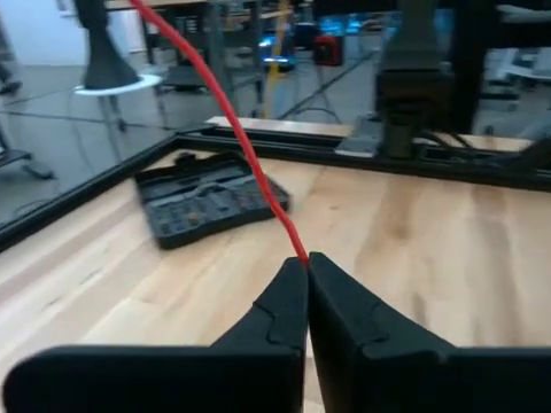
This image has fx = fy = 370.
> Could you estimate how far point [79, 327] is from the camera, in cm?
I'd say 30.0 centimetres.
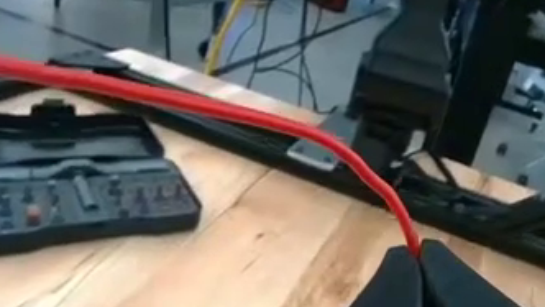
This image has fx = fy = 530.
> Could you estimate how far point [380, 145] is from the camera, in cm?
I'd say 52.0 centimetres.
